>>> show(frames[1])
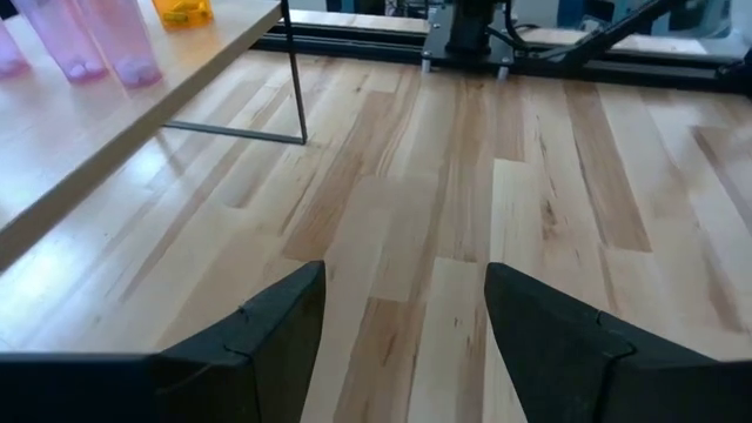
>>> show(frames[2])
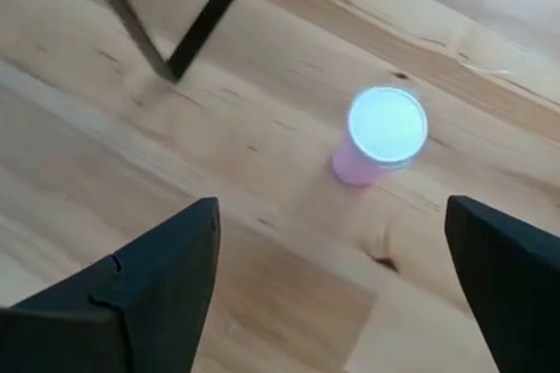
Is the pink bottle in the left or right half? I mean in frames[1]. left
